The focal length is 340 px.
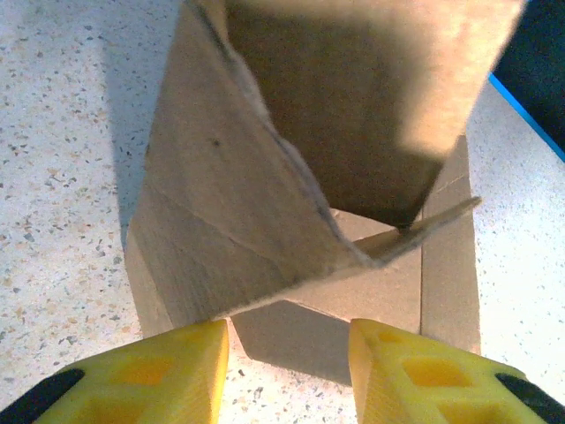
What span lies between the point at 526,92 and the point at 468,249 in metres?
0.42

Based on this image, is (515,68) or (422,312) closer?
(422,312)

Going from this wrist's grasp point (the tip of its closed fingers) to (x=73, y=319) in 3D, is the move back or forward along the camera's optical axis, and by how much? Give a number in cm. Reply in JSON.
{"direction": "forward", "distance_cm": 4.6}

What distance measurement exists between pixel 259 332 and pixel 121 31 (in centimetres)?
20.6

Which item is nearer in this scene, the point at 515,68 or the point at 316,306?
the point at 316,306

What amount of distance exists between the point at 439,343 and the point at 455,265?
20.8cm

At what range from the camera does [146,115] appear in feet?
0.66

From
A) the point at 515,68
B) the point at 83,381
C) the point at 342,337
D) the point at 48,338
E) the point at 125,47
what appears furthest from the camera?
the point at 515,68

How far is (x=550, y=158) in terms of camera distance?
1.582 ft

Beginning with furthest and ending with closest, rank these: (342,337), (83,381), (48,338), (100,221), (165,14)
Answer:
(165,14)
(342,337)
(100,221)
(48,338)
(83,381)

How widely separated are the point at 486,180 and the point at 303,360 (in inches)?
11.83

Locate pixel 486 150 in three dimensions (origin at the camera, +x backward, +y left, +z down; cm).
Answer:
(-39.6, -23.8, -7.1)

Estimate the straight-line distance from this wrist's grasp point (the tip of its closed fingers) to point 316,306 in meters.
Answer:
0.10

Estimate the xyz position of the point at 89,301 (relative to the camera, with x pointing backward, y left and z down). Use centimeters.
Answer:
(-14.4, 8.1, 3.8)

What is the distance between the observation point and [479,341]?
236 millimetres

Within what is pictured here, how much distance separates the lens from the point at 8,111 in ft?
0.54

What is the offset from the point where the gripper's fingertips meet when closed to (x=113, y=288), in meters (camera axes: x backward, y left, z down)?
(-0.058, 0.076, 0.000)

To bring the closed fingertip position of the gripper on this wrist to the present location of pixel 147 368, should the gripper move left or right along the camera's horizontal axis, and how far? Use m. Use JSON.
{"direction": "left", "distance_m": 0.029}

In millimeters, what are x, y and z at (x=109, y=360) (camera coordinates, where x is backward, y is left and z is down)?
(-68, 35, 30)

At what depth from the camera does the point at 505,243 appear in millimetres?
320

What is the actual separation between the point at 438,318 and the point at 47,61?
0.912 feet

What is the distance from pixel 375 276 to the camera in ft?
0.70

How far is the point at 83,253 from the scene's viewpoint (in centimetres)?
15.1

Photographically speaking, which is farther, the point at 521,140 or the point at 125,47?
the point at 521,140

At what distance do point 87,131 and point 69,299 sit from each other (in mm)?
88

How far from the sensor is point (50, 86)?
0.18 metres

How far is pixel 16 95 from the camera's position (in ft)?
0.55
